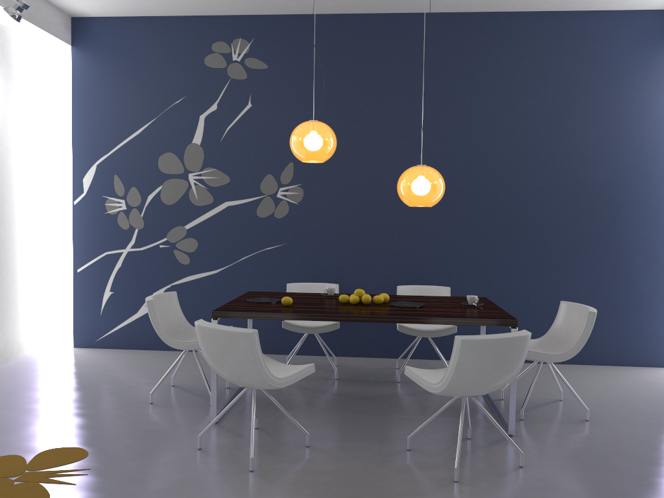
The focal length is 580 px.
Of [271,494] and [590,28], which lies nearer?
[271,494]

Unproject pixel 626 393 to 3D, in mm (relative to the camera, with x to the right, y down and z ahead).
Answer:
(2478, 1213, 4834)

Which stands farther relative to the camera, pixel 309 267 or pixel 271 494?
pixel 309 267

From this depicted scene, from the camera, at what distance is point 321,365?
5.61 metres

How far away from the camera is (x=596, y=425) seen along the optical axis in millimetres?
4058

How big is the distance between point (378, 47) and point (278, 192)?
1778 millimetres

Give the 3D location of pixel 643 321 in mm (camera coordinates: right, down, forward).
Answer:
(3096, 725, 5714)

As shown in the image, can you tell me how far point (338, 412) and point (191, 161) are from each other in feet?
10.3

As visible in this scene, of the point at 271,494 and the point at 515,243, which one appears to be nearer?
the point at 271,494

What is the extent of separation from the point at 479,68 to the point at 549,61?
68 centimetres

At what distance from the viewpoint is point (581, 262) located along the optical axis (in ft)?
18.8

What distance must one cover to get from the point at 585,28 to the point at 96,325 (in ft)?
19.2

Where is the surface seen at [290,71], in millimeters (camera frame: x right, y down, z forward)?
(-427, -1811, 5872)

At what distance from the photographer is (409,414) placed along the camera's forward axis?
4.21 meters

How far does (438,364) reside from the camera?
5.73 m

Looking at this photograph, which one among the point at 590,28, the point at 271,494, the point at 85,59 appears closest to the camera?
the point at 271,494

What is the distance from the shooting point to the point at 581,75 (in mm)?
5651

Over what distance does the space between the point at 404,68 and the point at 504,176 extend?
147cm

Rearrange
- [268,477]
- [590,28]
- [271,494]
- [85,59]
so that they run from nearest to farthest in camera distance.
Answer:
[271,494] → [268,477] → [590,28] → [85,59]

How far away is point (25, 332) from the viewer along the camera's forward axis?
19.2 feet

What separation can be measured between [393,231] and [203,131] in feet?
7.29

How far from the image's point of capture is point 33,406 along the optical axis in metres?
4.28

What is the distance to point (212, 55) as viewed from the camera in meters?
5.93
